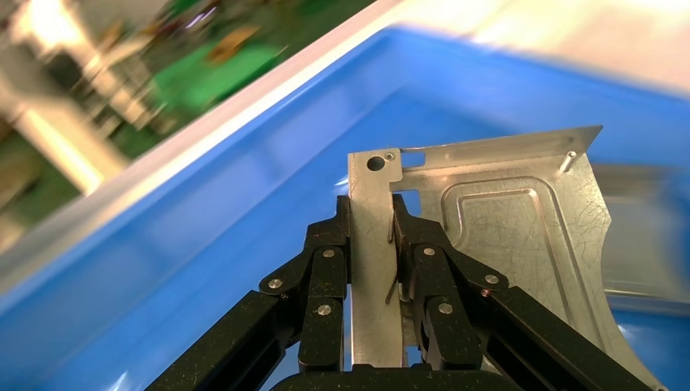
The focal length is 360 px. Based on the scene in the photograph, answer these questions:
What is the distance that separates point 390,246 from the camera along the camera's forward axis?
0.494 feet

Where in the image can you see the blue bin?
(243,213)
